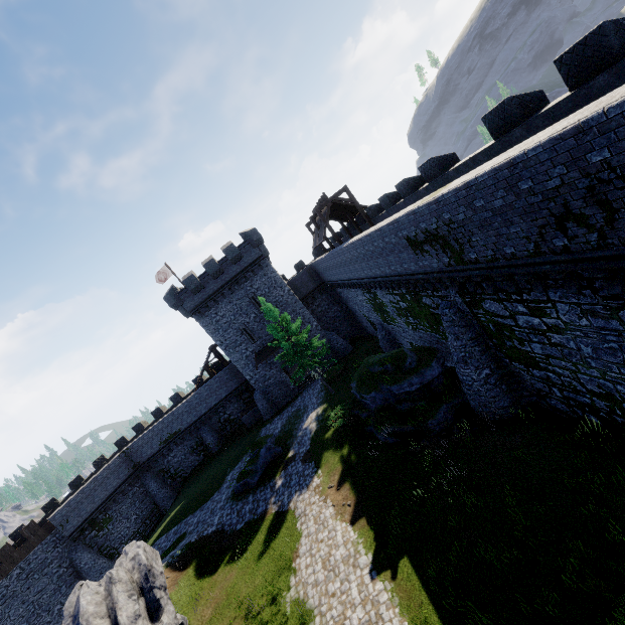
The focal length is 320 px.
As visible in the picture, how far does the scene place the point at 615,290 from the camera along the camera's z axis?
7.05m

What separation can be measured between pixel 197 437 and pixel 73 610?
27.1 m

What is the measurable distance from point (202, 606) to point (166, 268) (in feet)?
106

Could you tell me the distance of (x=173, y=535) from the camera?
25.9 m

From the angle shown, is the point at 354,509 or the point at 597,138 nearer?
the point at 597,138

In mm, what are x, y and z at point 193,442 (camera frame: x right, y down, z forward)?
(-14244, 15550, 38413)

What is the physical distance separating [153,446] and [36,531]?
38.0 ft

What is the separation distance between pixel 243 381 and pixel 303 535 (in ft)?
75.9

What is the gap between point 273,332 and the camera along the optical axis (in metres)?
26.1

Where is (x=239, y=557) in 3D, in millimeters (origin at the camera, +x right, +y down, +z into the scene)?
(-4223, 14009, 18325)

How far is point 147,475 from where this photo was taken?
3733 cm

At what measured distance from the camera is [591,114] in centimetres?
505

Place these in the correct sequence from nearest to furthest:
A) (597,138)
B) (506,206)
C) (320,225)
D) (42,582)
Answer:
(597,138) → (506,206) → (320,225) → (42,582)

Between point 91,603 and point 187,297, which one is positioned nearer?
point 91,603

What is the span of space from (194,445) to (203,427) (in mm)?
2589

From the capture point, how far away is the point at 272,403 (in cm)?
3536

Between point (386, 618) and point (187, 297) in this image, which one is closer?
point (386, 618)

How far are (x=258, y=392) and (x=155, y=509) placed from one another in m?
18.7

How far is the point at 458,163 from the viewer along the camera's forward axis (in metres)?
14.5

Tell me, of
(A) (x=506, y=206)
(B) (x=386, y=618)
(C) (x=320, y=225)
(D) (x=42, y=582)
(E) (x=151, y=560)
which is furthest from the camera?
(D) (x=42, y=582)

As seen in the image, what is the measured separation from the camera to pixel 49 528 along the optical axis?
102 feet

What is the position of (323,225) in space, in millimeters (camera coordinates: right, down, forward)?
(847, -6795, 25385)

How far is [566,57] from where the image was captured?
334 inches
